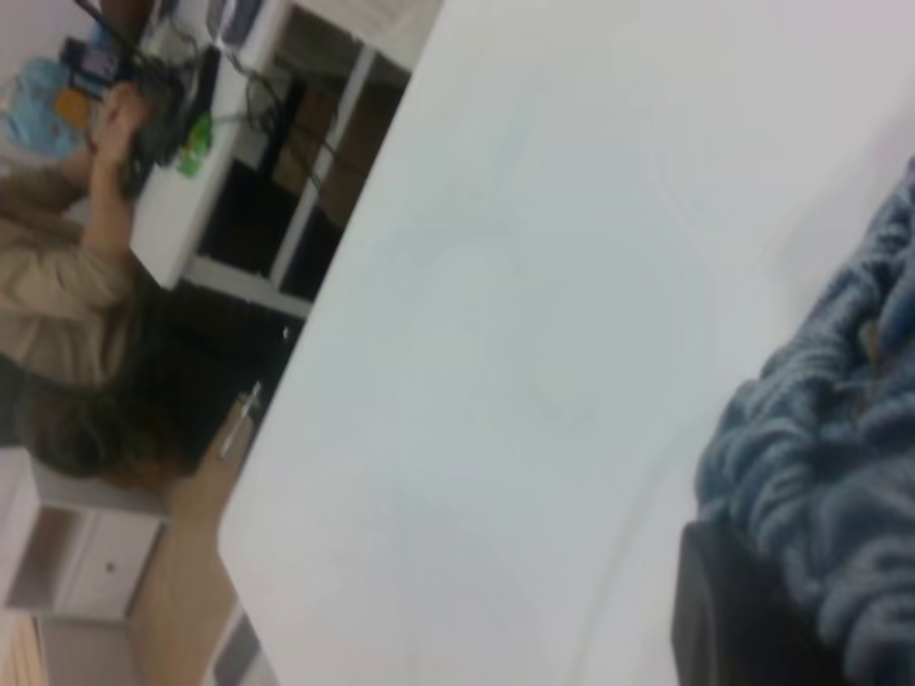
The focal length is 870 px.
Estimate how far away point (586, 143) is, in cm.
48.8
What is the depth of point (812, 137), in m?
0.370
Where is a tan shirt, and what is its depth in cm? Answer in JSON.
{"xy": [67, 299], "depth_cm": 159.7}
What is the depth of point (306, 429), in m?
0.666
